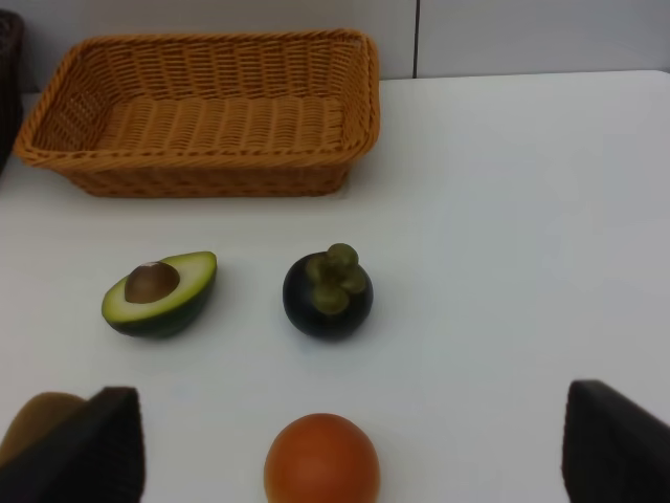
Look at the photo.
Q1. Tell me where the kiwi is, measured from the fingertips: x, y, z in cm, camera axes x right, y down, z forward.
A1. (-17.8, 6.3, 24.9)

